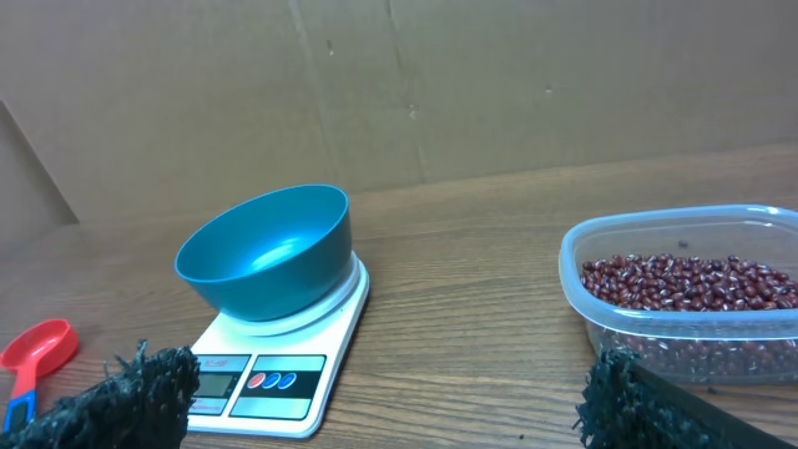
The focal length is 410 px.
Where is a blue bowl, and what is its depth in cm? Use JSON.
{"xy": [258, 256], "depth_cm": 45.6}
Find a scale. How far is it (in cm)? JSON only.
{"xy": [269, 361], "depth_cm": 34.3}
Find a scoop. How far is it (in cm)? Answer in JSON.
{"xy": [43, 348], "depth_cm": 44.0}
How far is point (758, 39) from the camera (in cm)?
46.6
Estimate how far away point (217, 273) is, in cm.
41.5
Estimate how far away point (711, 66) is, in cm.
48.8
